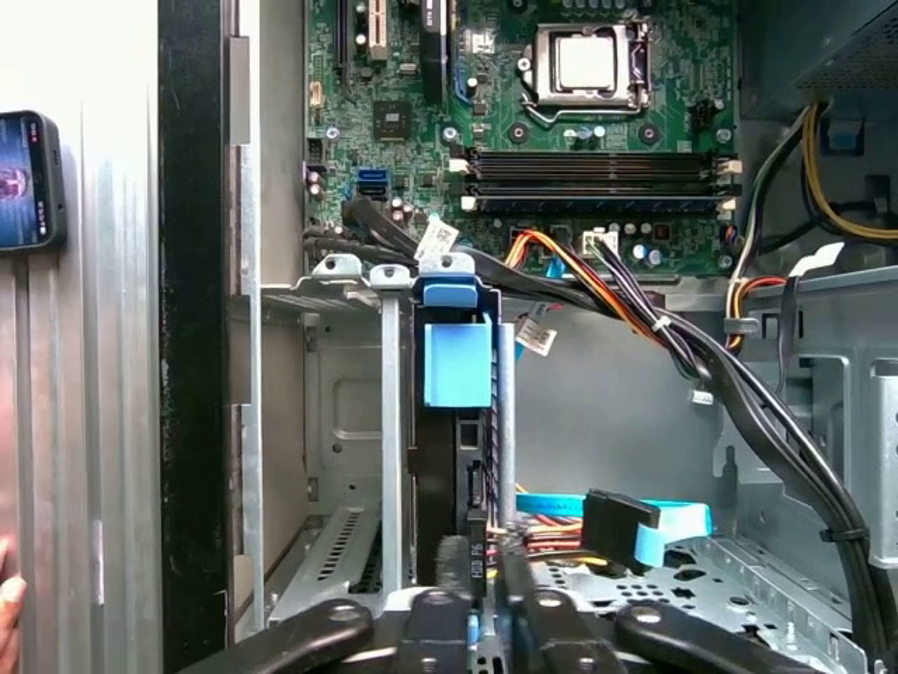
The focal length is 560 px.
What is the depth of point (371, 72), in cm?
30.8
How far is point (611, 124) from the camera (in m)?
0.315
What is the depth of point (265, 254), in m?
0.246
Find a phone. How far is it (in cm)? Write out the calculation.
Position in the image: (32, 197)
Opposite edges: (32, 113), (32, 249)
Size in pixels = 249 - 113 = 136 px
True size ≈ 7.8 cm
Depth = focal length · true size / size in pixels = 560 · 7.8 / 136 = 32.1 cm
